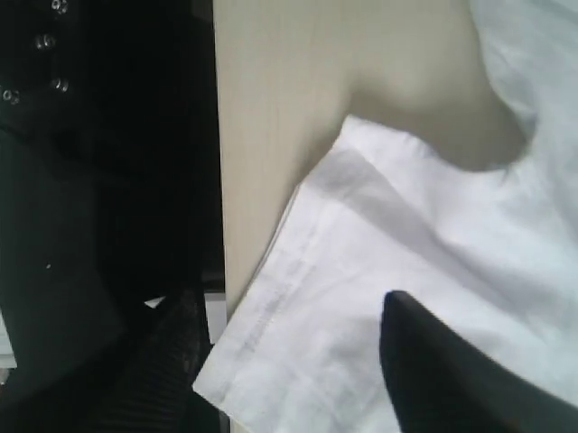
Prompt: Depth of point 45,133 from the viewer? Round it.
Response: 31 cm

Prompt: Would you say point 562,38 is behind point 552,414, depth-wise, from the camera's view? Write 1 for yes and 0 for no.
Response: 1

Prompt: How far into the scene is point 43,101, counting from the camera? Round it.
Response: 28 cm

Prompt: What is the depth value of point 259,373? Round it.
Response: 23 cm

